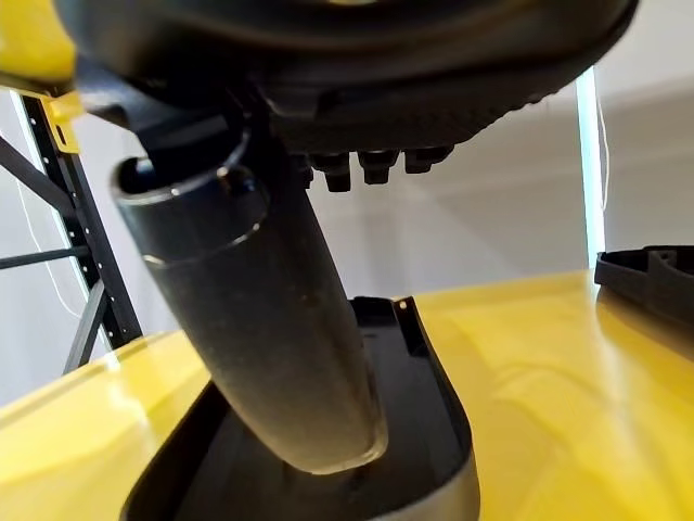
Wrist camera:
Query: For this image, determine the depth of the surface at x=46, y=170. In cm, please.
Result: Around 56.8 centimetres.
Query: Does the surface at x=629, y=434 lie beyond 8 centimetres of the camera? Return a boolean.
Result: true
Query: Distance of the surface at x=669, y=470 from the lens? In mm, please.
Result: Looks like 137 millimetres.
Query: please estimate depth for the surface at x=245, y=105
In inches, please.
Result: The camera is 2.3 inches from the surface at x=245, y=105.
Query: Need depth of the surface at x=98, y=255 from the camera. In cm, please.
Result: Close to 59.1 centimetres.
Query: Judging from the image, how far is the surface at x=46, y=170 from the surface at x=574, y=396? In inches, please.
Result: roughly 31.4 inches
